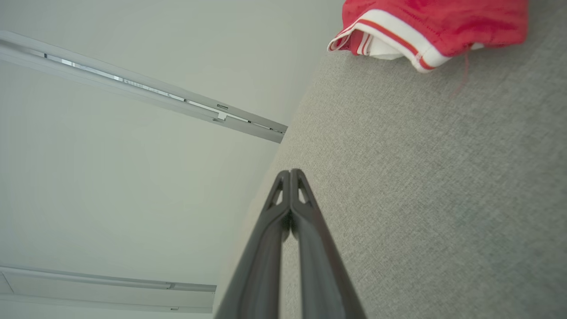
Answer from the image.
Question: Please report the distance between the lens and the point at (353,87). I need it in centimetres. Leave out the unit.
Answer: 24.5

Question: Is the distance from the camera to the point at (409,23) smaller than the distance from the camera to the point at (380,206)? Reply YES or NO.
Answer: YES

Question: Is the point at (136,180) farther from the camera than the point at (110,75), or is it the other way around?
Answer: point at (136,180)

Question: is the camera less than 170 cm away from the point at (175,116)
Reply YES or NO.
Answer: YES

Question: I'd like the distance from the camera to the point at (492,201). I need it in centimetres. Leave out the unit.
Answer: 10.9

